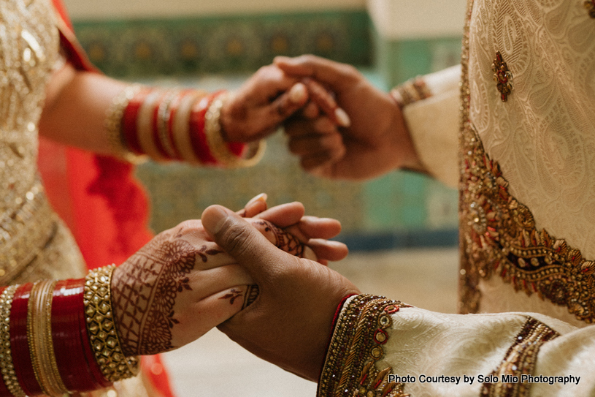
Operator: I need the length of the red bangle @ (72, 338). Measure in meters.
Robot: Approximately 0.07 meters.
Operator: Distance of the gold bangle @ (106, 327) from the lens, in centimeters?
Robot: About 47 centimeters from the camera.
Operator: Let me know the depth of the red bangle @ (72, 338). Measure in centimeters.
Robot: 47 centimeters or so.
